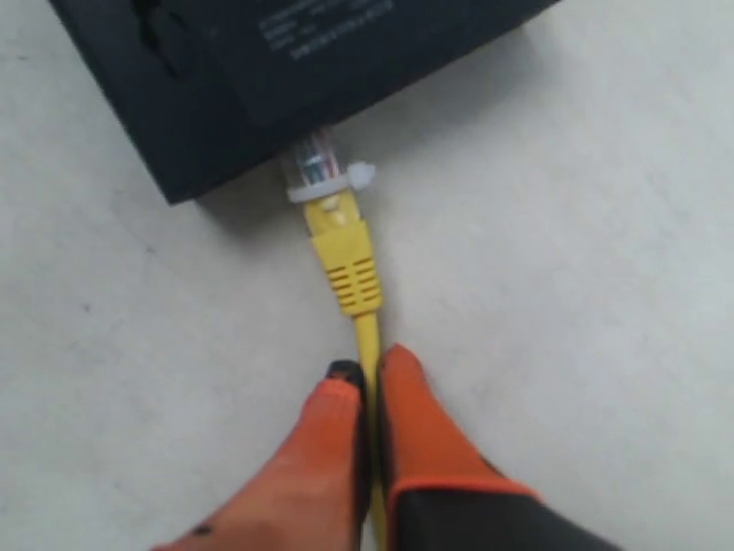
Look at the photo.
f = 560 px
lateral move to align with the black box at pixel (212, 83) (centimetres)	2.6 to the left
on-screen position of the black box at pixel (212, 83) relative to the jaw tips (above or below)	above
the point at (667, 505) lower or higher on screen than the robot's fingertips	lower
